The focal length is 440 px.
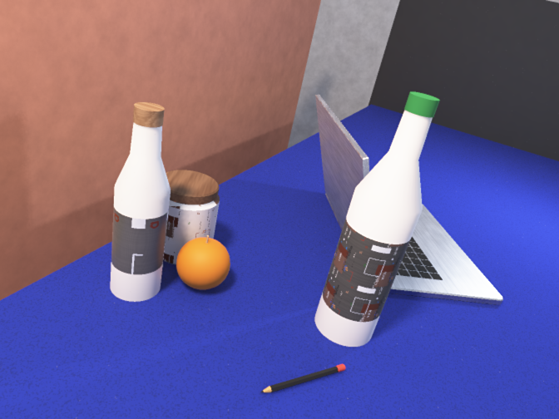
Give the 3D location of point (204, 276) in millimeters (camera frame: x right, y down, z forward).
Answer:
(-93, 82, 538)

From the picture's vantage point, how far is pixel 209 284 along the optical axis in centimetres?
54.8

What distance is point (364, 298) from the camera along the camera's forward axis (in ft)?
1.64

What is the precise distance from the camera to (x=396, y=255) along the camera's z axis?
18.91 inches

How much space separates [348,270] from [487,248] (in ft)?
1.63

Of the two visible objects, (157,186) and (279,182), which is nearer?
(157,186)

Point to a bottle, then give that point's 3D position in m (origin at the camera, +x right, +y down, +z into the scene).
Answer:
(376, 233), at (0.103, 0.025, 0.465)

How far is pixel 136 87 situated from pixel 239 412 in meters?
0.87

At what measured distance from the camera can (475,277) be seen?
28.64 inches

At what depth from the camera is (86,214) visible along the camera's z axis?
1066 millimetres

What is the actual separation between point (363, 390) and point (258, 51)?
4.358ft

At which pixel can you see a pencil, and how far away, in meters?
[304, 378], 0.466 meters

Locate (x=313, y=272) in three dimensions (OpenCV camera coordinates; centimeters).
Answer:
(5.1, 9.5, 66.2)

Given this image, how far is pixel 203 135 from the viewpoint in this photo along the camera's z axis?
1425 mm

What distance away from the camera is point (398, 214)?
17.79 inches

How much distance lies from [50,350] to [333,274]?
31.1 centimetres

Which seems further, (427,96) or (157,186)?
(157,186)

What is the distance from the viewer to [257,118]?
5.752 ft

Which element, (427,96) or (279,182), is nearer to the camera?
(427,96)

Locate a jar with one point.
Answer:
(190, 210)
